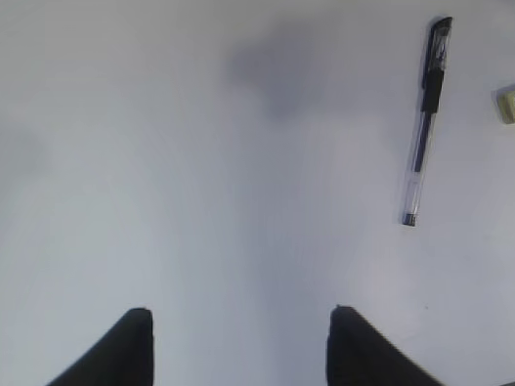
| lateral move to align with the pen at (440, 31) | 14.4 cm right |
| gripper advance to level with the pen at (440, 31) | 27.0 cm |
